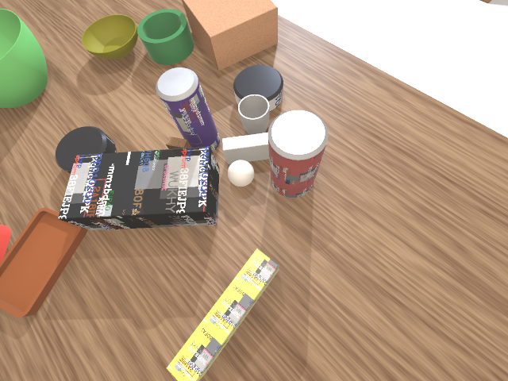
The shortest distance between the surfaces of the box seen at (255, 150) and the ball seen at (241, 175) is 0.01m.
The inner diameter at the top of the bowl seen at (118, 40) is 0.11m.
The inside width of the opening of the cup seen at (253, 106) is 0.04m.
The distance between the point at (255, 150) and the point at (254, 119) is 0.04m.
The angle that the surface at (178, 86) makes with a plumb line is 90 degrees.
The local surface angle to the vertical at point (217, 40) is 1 degree.
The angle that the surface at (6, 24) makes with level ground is 81 degrees.
